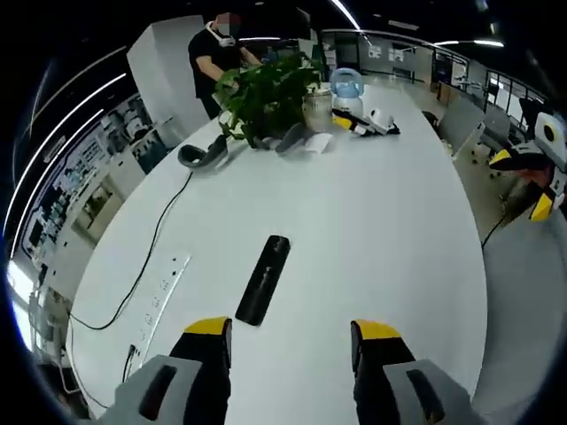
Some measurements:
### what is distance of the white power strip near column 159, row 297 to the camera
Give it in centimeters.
~28.7 centimeters

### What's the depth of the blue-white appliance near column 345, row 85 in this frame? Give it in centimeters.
~47.6 centimeters

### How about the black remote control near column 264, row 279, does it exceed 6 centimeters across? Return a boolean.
false

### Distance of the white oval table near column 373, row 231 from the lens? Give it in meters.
~0.302 meters

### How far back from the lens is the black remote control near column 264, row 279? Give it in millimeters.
~273 millimeters

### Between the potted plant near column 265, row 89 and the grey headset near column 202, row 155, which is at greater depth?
the grey headset

